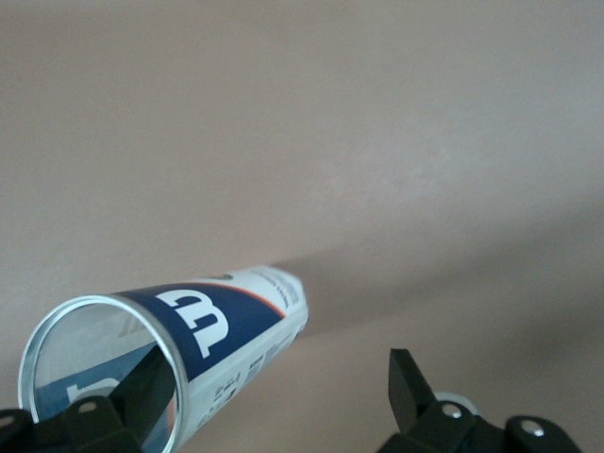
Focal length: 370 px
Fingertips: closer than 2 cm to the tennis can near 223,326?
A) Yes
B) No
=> B
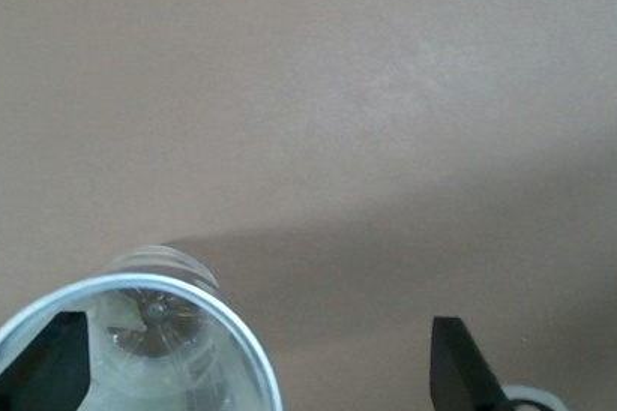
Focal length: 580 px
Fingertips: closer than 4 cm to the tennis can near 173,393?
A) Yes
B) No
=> B
